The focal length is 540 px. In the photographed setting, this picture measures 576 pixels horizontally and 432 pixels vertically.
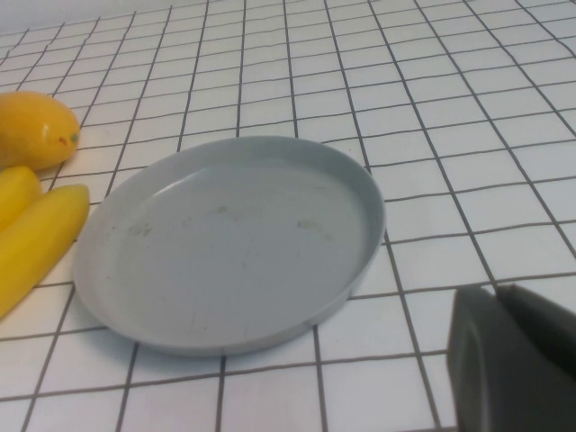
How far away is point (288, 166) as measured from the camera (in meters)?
0.41

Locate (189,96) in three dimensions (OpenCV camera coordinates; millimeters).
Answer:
(-94, -127, 530)

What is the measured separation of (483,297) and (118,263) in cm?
28.4

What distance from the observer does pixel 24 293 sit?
32.9cm

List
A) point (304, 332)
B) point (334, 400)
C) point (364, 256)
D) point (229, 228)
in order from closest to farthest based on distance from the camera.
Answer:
point (334, 400), point (304, 332), point (364, 256), point (229, 228)

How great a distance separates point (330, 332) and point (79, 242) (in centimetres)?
16.9

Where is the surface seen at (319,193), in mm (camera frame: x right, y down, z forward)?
(24, -24, 382)

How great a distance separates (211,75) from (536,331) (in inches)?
20.17

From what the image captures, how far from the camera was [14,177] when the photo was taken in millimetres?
381

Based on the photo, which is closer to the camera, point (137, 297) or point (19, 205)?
point (137, 297)

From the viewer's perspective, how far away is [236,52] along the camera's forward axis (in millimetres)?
598

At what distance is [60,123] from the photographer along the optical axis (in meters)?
0.43

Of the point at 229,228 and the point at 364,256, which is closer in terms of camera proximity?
the point at 364,256

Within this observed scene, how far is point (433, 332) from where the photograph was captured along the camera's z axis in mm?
282

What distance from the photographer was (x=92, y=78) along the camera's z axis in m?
0.59

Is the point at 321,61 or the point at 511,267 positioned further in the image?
the point at 321,61

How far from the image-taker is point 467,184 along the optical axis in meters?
0.37

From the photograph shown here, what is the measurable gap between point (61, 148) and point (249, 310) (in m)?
0.23

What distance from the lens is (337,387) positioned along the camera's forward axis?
0.871ft

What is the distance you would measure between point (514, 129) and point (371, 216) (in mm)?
154

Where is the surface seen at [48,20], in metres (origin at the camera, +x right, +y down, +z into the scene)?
(-0.320, -0.279, 0.740)

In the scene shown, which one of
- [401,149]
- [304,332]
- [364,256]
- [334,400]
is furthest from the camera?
[401,149]

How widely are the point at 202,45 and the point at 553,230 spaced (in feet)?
1.46
